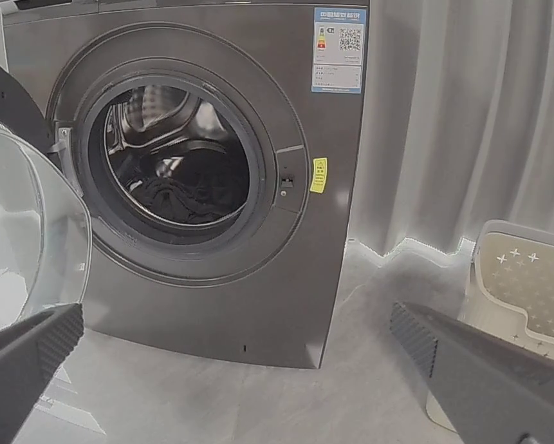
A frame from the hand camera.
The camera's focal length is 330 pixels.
Relative to the camera, point column 508, row 248 sits at a depth of 62.2 cm.
Point column 267, row 125 sits 45.4 cm from the camera.
From where the picture was taken, point column 527, row 48 is about 73.5 cm away.
The distance between the lens and point column 352, row 118 is 43.4 cm.
Relative to the camera, point column 136, row 359 sits at a depth of 73.1 cm.
The distance between the camera and point column 126, row 156 comes out to 56.1 cm.
